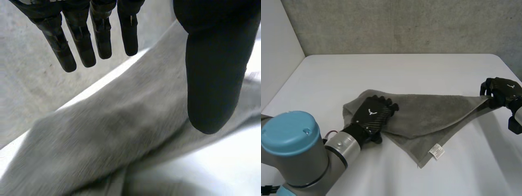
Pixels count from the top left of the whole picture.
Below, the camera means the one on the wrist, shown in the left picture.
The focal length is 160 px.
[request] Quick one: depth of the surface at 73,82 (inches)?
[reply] It's about 28.7 in away.
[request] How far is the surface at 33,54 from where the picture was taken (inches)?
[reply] The camera is 24.5 in from the surface at 33,54.
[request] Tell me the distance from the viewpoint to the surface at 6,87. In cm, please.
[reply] Somewhere near 57.0 cm.
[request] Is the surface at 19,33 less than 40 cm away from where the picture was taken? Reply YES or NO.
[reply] NO
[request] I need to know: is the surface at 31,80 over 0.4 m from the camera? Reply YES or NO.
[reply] YES
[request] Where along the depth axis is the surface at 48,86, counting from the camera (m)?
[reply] It's roughly 0.660 m from the lens.
